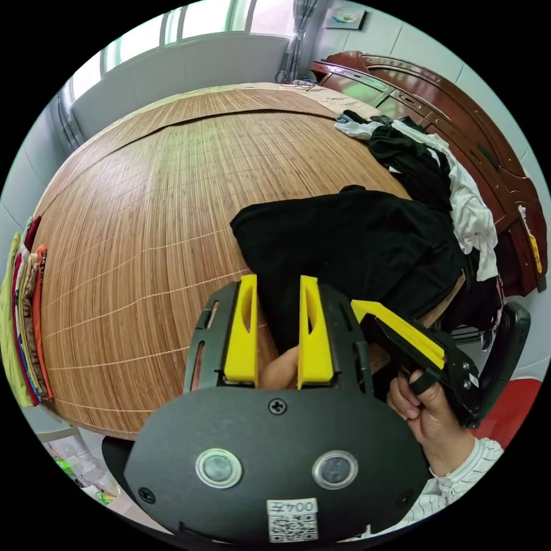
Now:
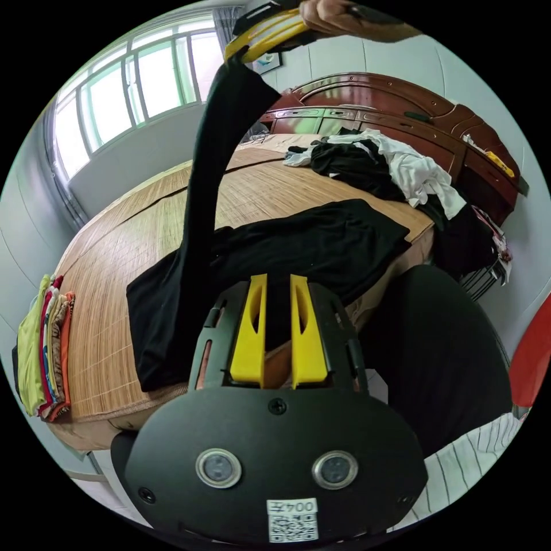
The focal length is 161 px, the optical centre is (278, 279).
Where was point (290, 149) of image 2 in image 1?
[346, 113]
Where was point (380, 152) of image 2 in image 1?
[450, 176]
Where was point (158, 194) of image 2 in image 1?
[165, 120]
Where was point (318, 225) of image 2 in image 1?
[381, 252]
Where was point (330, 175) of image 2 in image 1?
[390, 169]
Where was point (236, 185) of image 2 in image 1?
[273, 133]
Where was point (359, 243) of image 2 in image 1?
[414, 298]
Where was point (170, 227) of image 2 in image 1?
[169, 173]
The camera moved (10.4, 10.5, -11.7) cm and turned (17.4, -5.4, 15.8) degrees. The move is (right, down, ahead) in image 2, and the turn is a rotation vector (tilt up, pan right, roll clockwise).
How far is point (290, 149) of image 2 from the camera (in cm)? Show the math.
In image 1: (346, 113)
Lens distortion: too large to triangulate
Estimated depth ≈ 80.5 cm
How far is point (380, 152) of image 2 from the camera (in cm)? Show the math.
In image 1: (450, 176)
Lens distortion: too large to triangulate
Estimated depth ≈ 47.8 cm
